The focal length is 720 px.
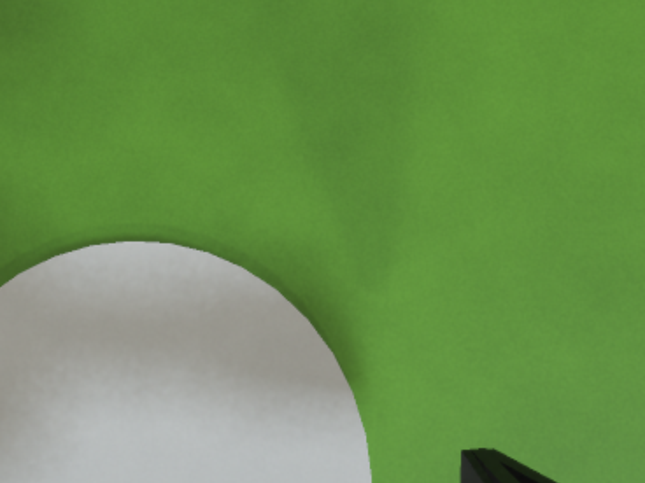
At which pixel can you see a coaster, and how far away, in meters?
(132, 461), 0.143 meters

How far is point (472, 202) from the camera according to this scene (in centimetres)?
15.8

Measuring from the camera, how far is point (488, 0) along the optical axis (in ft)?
0.548

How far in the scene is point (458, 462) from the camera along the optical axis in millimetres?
148

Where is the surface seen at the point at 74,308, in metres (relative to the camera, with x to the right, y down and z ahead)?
(-0.052, 0.014, 0.148)

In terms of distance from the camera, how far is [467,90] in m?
0.163

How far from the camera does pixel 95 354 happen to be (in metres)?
0.147

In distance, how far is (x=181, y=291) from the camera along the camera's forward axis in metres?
0.149

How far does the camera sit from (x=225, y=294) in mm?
149

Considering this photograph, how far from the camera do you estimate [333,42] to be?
165 mm
